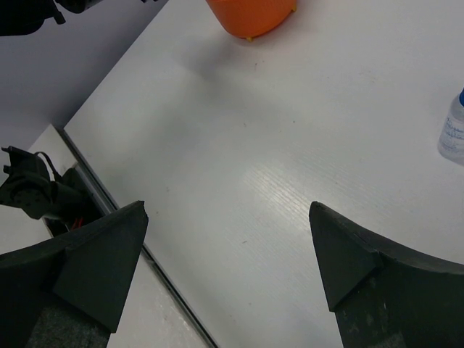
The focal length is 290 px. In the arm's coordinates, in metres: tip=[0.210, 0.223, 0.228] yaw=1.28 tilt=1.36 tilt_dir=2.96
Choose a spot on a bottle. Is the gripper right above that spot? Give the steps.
Bottle: at (453, 130)
Where the gripper would land: (317, 264)
Error right in the picture ≈ 0.149 m
Error up in the picture ≈ 0.101 m
Picture right, in the arm's axes = (cos(yaw), sin(yaw)) = (cos(1.28), sin(1.28)) = (0.287, 0.958)
Picture up, in the arm's axes = (-sin(yaw), cos(yaw)) = (-0.958, 0.287)
Move = error right · picture right + error up · picture up = 0.149 · (0.287, 0.958) + 0.101 · (-0.958, 0.287) = (-0.054, 0.172) m
New position = tip + move = (0.210, 0.223) + (-0.054, 0.172) = (0.156, 0.395) m
Length of the move = √((-0.054)² + 0.172²) = 0.180 m
Lined up (within 0.02 m)? 0.180 ≥ 0.02, so no
